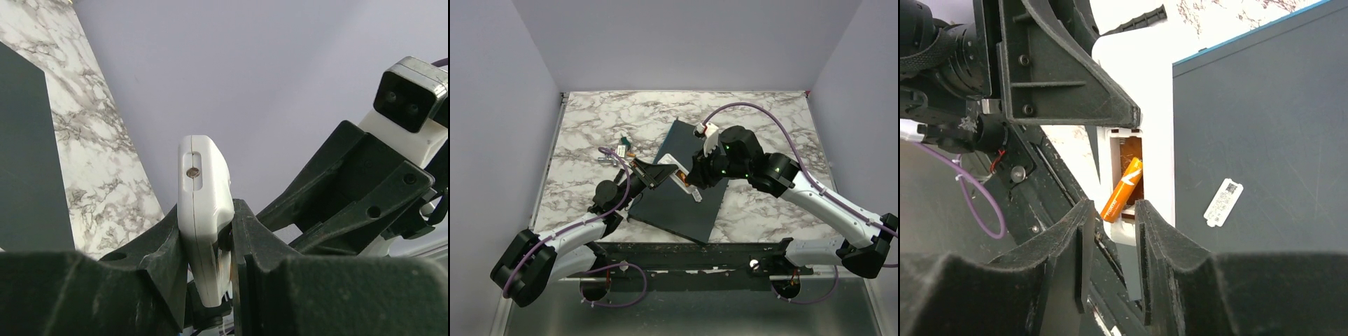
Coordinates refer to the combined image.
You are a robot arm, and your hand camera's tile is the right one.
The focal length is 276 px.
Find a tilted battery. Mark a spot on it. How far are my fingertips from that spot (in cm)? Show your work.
Where the fingertips would meet: pixel (1114, 205), depth: about 14.9 cm
Tilted battery: pixel (1125, 185), depth: about 16.7 cm
Forward = object depth - fingertip depth = 16.7 - 14.9 = 1.8 cm
Right of the fingertips: about 0.6 cm
Down from the fingertips: about -1.0 cm
Distance = sqrt(forward^2 + right^2 + down^2) = sqrt(1.8^2 + 0.6^2 + (-1.0)^2) = 2.1 cm
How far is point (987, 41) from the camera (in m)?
0.17
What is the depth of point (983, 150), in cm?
47.1
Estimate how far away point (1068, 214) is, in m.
0.12
